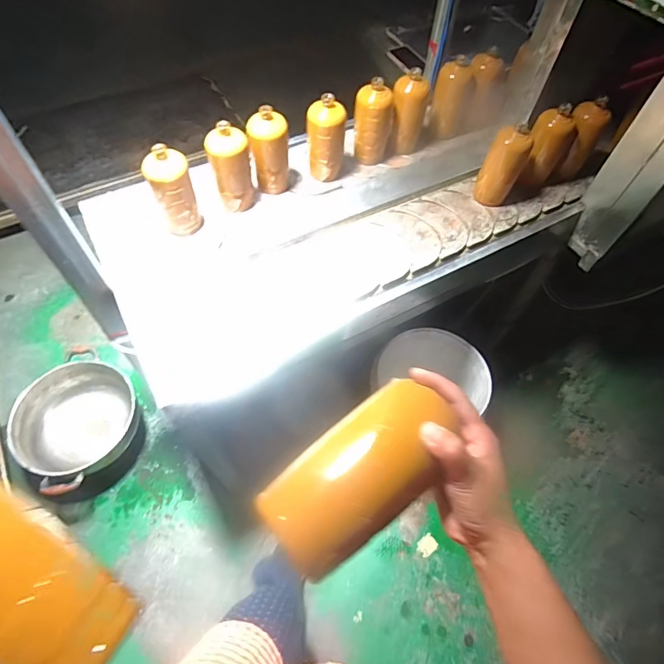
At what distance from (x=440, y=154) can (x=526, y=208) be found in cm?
27.3

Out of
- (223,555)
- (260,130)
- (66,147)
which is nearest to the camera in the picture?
(260,130)

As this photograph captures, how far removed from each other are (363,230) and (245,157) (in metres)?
0.295

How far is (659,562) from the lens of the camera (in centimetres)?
132.7

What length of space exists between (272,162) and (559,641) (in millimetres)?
947

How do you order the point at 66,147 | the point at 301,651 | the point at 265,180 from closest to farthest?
1. the point at 265,180
2. the point at 301,651
3. the point at 66,147

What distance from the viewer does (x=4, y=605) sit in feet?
0.777

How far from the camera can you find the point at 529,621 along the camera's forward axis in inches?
12.55

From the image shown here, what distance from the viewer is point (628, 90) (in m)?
1.153

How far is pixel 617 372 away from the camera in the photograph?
1.742 m

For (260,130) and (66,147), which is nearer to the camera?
(260,130)

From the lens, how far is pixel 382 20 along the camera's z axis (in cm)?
169.1

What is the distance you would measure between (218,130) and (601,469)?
5.118ft

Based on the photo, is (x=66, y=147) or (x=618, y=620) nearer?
(x=618, y=620)

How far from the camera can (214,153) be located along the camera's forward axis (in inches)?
34.88

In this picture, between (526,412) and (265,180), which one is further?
(526,412)

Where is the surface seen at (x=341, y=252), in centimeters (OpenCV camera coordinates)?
(2.0, -17.3, 95.2)

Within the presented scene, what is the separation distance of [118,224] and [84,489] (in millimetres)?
844

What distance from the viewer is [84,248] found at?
2.513ft

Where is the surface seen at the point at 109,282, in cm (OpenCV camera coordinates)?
(-44.1, -9.8, 87.4)

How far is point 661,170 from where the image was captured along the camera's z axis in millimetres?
842

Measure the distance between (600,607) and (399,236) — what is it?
116.3 cm

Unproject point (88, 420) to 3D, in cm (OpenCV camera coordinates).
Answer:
(-77.0, 28.1, 139.4)
